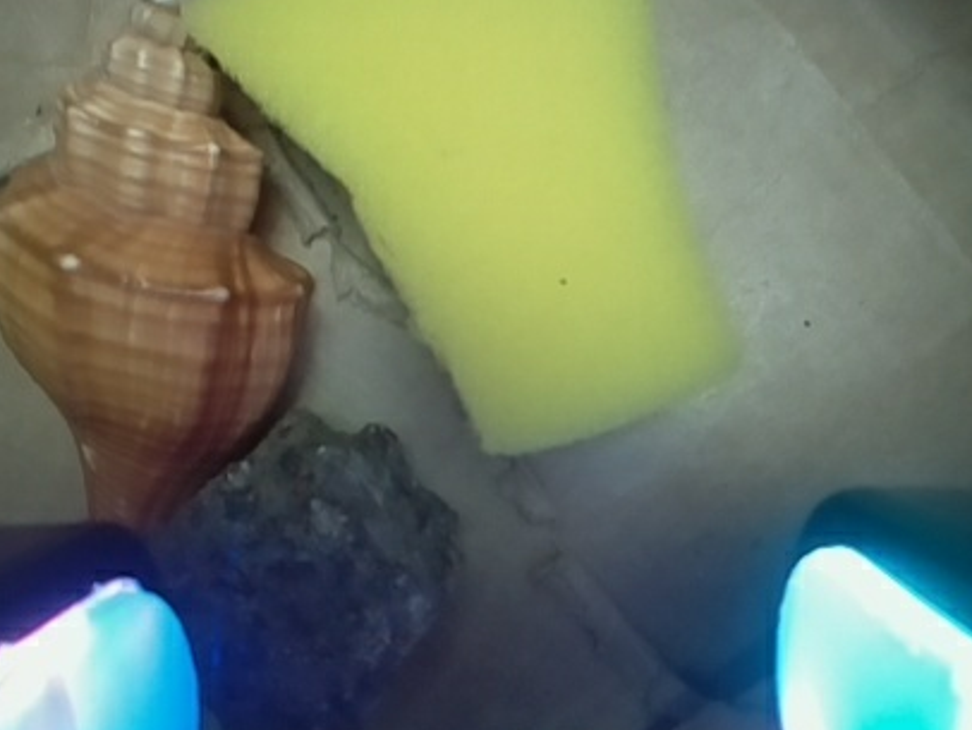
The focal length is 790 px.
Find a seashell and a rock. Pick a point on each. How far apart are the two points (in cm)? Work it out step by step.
Seashell: pixel (140, 300), depth ≈ 7.6 cm
Rock: pixel (305, 568), depth ≈ 8.0 cm
Offset in the image plane ≈ 3.1 cm
Depth offset = 8.0 - 7.6 = 0.4 cm
Total distance = √(offset in the image plane² + depth offset²) = √(3.1² + 0.4²) = 3.1 cm
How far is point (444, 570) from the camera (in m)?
0.084
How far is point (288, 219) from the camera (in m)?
0.099
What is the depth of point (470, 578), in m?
0.102
